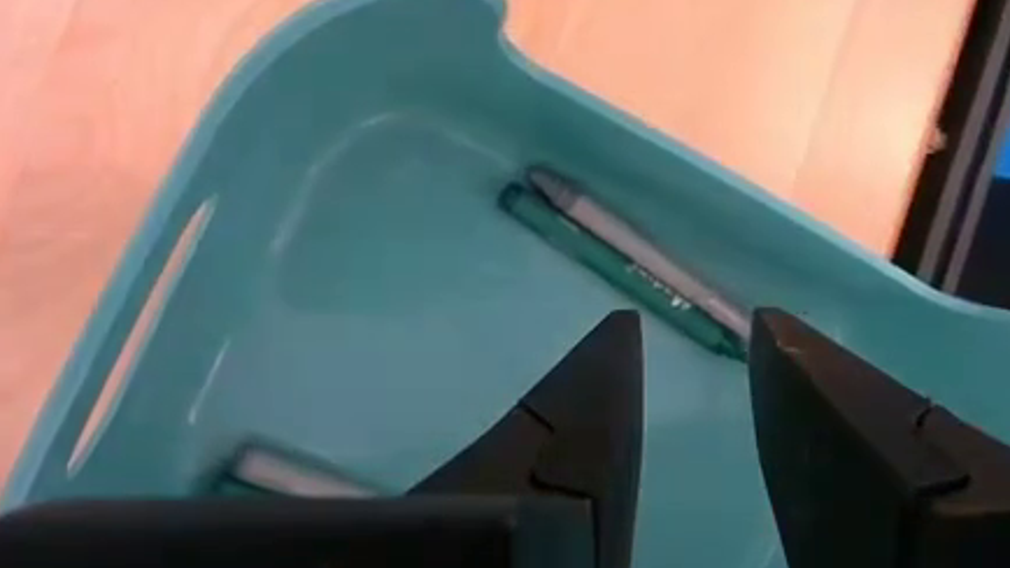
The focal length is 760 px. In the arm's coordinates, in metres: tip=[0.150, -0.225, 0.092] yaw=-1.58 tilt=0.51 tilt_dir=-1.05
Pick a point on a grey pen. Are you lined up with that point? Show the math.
Grey pen: at (559, 189)
Where the gripper would land: (493, 259)
Error right in the picture: about 0.018 m
Error up in the picture: about 0.018 m
Picture right, in the arm's axes = (cos(yaw), sin(yaw)) = (cos(-1.58), sin(-1.58)) = (-0.009, -1.000)
Picture up, in the arm's axes = (-sin(yaw), cos(yaw)) = (1.000, -0.009)
Move = error right * picture right + error up * picture up = 0.018 * (-0.009, -1.000) + 0.018 * (1.000, -0.009) = (0.018, -0.018) m
Goal = tip + move = (0.150, -0.225) + (0.018, -0.018) = (0.168, -0.243) m
Length of the move = sqrt(0.018^2 + (-0.018)^2) = 0.025 m
Lined up (within 0.02 m)? 0.025 >= 0.02, so no
